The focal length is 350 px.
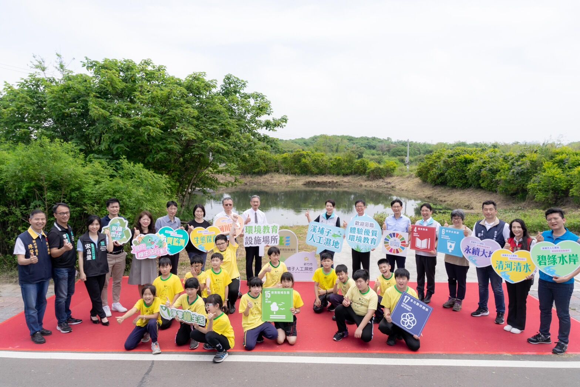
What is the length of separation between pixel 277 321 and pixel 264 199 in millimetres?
22577

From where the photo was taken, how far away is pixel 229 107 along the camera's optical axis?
37.8ft

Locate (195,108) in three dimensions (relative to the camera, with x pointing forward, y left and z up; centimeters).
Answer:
(1046, 280, 252)

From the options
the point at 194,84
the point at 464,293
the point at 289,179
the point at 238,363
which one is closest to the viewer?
the point at 238,363

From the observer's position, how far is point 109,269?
4578mm

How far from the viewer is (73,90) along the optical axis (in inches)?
335

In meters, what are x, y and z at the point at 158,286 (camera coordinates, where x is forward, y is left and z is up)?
(4.23, 1.58, -1.11)

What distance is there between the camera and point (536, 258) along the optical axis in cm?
384

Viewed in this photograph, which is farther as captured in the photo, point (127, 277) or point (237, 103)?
point (237, 103)

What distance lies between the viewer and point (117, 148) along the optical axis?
27.8ft

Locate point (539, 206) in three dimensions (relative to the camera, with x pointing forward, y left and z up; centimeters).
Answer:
(1881, -1332, -70)

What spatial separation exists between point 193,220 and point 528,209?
19.6 m

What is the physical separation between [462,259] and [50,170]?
6591mm

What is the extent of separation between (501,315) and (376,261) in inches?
131

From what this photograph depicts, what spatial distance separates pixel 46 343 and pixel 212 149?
265 inches

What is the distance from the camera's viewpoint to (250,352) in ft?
12.5

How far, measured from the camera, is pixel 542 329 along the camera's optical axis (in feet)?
12.9

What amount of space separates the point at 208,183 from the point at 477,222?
10.2 metres

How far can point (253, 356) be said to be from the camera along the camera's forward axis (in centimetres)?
371

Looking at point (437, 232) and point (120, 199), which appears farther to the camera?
point (120, 199)

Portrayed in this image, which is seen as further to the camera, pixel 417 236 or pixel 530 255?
pixel 417 236

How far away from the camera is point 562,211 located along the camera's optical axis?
151 inches

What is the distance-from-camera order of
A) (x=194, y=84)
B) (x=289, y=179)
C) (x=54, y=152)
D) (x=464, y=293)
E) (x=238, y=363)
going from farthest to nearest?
(x=289, y=179)
(x=194, y=84)
(x=54, y=152)
(x=464, y=293)
(x=238, y=363)
